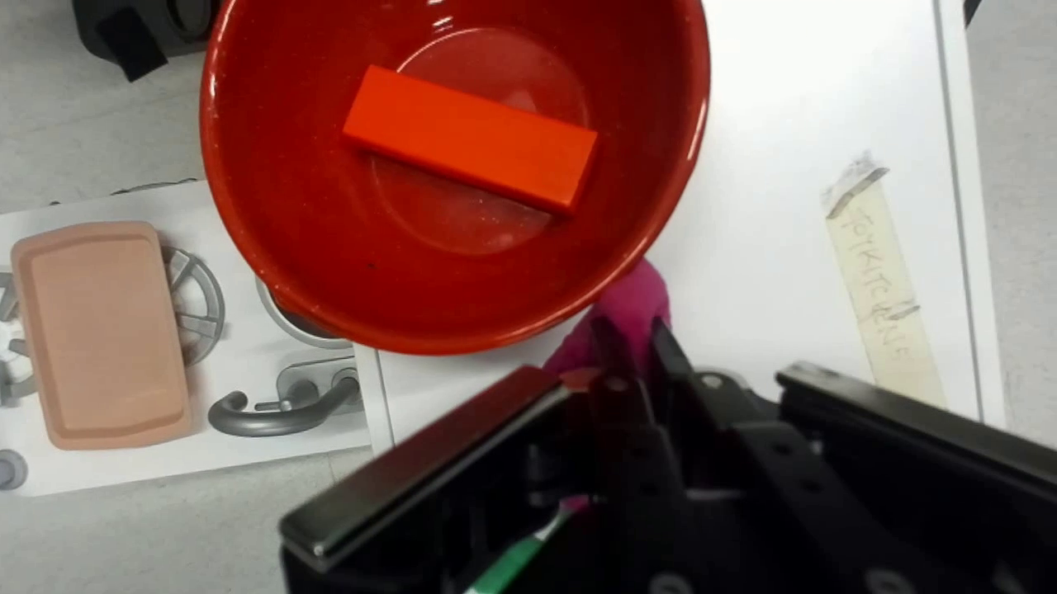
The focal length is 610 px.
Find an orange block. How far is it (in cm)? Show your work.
Position in the image: (471, 141)
Opposite edges: (354, 100), (585, 174)
Size in pixels = √((585 - 354)² + (174 - 100)²) = 243 px
True size ≈ 8.7 cm
Distance from the camera = focal length · true size / size in pixels = 610 · 8.7 / 243 = 21.8 cm
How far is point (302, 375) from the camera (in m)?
0.63
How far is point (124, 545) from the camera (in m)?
1.13
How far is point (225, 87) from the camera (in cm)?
19.3
